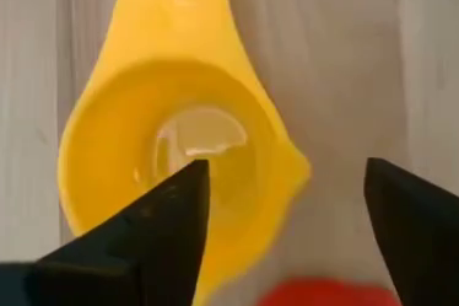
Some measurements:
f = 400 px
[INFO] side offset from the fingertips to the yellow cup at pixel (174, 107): 1.6 in left
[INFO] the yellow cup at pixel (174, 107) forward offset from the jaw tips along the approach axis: 1.8 in
